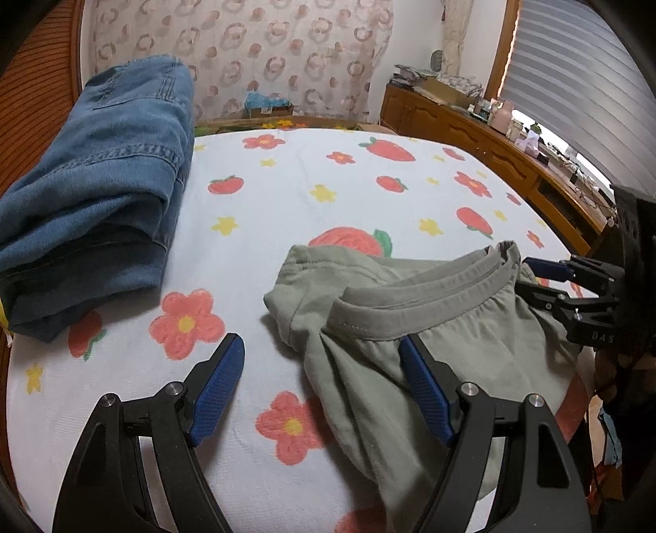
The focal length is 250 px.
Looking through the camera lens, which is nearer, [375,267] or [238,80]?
[375,267]

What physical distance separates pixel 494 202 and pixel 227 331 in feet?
1.204

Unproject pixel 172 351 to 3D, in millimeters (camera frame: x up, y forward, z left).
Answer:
(-41, 116, 80)

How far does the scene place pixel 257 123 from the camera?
3.523ft

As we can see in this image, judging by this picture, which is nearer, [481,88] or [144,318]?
[144,318]

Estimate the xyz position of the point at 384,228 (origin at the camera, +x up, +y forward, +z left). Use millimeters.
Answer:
(41, 211, -55)

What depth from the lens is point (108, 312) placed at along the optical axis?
0.392 ft

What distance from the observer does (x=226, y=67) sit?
1.258 metres

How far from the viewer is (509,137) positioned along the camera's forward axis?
1.114 meters

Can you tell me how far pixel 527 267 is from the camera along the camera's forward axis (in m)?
0.179

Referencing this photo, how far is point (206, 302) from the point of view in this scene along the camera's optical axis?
13.9 centimetres

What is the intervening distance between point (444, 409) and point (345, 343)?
0.183 feet

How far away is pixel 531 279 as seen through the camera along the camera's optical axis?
172mm

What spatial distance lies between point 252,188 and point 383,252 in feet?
0.436

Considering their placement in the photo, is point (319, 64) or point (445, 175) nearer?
point (445, 175)

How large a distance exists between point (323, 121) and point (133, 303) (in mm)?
1375

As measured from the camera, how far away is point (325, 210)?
21.4 cm

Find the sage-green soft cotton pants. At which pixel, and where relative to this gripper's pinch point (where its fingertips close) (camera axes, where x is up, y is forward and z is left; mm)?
[472, 328], offset (2, 3, -93)

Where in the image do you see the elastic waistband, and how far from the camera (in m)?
(410, 308), 0.120 m
